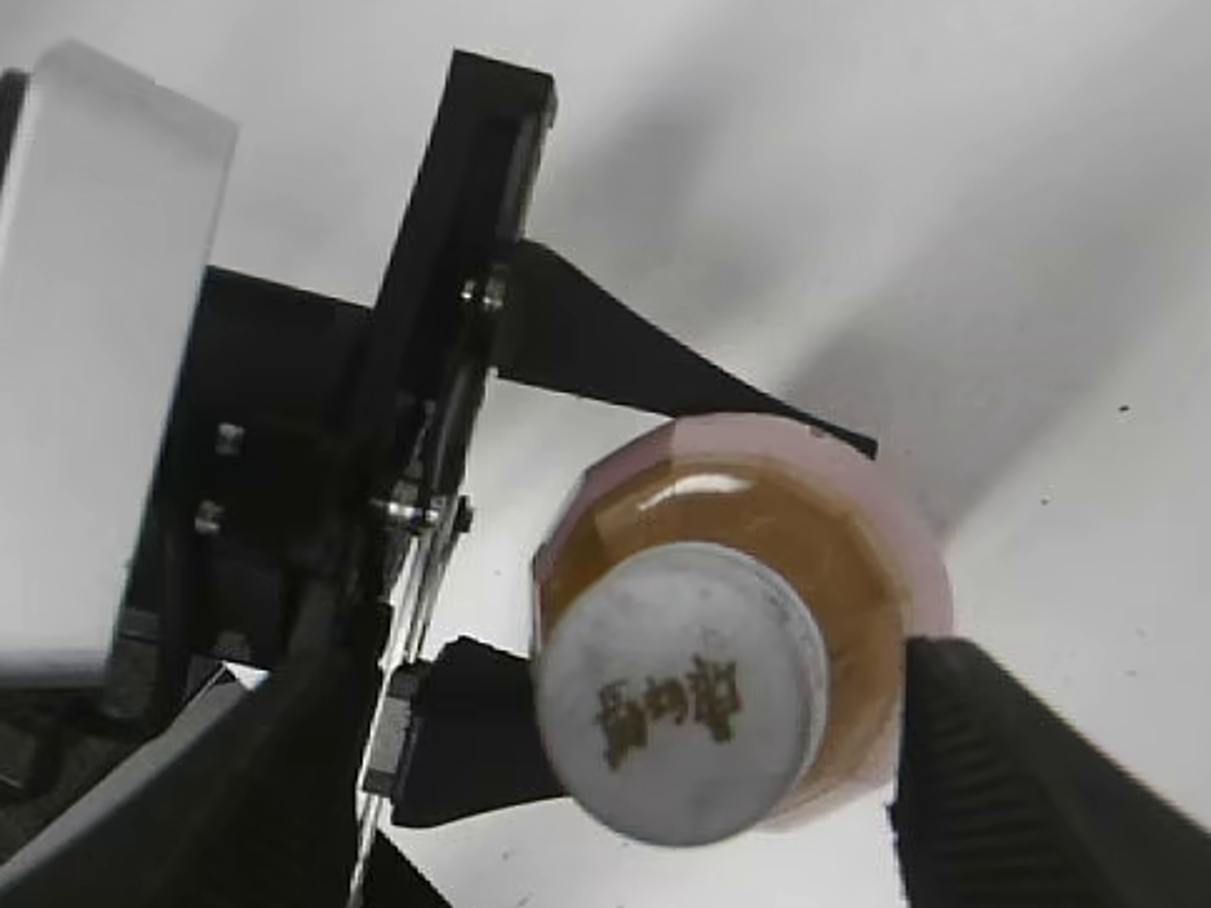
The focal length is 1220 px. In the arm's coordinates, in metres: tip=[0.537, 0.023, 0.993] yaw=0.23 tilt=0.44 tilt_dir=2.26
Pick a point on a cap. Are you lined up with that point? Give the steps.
Cap: pixel (681, 696)
Going straight down, the gripper lands at: (645, 716)
Gap right in the image ~ 0.004 m
Gap up in the image ~ 0.002 m
Image right, in the arm's axes = (cos(yaw), sin(yaw)) = (cos(0.23), sin(0.23)) = (0.974, 0.228)
Image up, in the arm's axes = (-sin(yaw), cos(yaw)) = (-0.228, 0.974)
Move = gap right * image right + gap up * image up = 0.004 * (0.974, 0.228) + 0.002 * (-0.228, 0.974) = (0.003, 0.003) m
Target = tip + move = (0.537, 0.023) + (0.003, 0.003) = (0.540, 0.026) m
Distance to move = sqrt(0.003**2 + 0.003**2) = 0.004 m
Lined up (within 0.02 m)? 0.004 < 0.02, so yes
